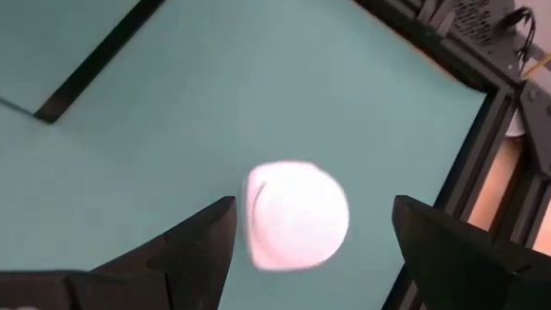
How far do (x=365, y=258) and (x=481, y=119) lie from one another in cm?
14.6

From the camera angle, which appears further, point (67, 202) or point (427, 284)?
point (67, 202)

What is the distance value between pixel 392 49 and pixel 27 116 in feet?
0.83

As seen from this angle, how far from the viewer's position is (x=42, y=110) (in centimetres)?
18.6

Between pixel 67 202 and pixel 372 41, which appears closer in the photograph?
pixel 67 202

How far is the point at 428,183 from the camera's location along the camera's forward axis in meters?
0.23

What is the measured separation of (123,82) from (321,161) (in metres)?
0.14

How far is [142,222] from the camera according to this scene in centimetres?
18.9

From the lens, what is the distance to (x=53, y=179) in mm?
183

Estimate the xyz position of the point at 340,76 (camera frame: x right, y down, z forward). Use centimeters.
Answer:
(4.9, -5.9, 22.7)

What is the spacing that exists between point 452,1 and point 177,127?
0.23 meters

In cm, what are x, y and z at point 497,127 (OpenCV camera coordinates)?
(17.7, -2.2, 23.8)

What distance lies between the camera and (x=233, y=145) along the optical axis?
0.20 meters

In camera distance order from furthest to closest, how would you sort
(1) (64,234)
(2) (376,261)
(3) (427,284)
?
1. (2) (376,261)
2. (1) (64,234)
3. (3) (427,284)

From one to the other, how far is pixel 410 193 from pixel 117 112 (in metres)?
0.21

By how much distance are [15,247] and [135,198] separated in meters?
0.07

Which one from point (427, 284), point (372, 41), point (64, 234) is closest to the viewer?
point (427, 284)

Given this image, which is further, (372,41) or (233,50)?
(372,41)

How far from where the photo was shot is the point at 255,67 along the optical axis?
216 mm

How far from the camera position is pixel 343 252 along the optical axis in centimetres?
20.8

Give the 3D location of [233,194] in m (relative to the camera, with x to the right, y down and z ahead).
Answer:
(-0.027, 0.026, 0.200)

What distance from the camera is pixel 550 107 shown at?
244 mm

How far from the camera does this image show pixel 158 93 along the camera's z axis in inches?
7.90
